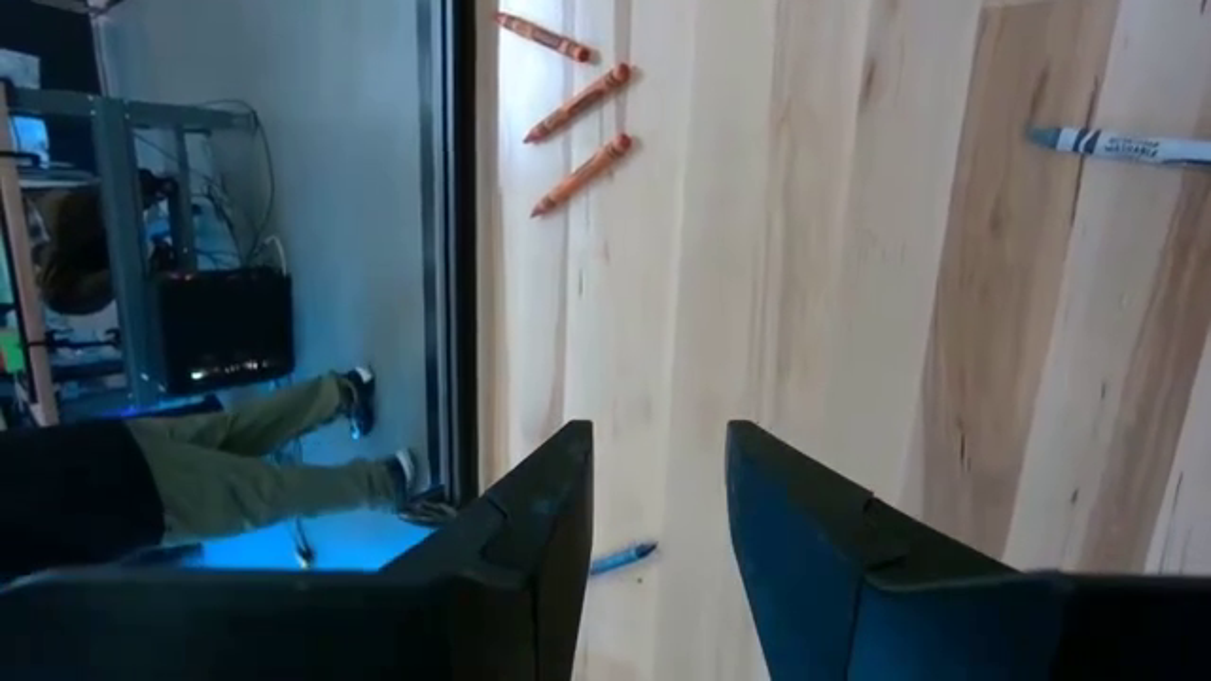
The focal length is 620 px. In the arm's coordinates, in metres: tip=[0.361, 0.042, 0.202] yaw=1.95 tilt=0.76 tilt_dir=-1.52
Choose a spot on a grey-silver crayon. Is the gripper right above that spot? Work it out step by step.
Grey-silver crayon: pixel (1094, 142)
Spot straight below the gripper: (958, 343)
Gap right in the image ≈ 0.041 m
Gap up in the image ≈ 0.077 m
Image right, in the arm's axes = (cos(yaw), sin(yaw)) = (cos(1.95), sin(1.95)) = (-0.370, 0.929)
Image up, in the arm's axes = (-sin(yaw), cos(yaw)) = (-0.929, -0.370)
Move = gap right * image right + gap up * image up = 0.041 * (-0.370, 0.929) + 0.077 * (-0.929, -0.370) = (-0.087, 0.010) m
Goal = tip + move = (0.361, 0.042) + (-0.087, 0.010) = (0.274, 0.052) m
Distance to move = sqrt((-0.087)^2 + 0.010^2) = 0.088 m
Lined up (within 0.02 m)? 0.088 >= 0.02, so no
